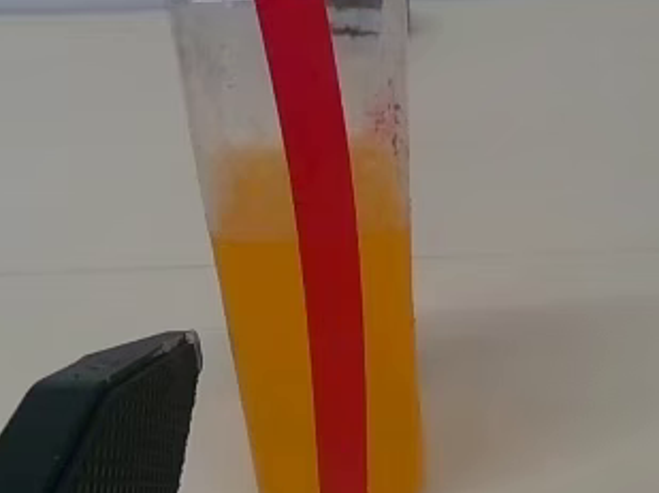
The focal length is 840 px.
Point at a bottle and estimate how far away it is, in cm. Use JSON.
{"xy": [288, 5], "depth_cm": 14.1}
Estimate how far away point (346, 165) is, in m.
0.157
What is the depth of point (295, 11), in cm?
14.2
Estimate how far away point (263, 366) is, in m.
0.176
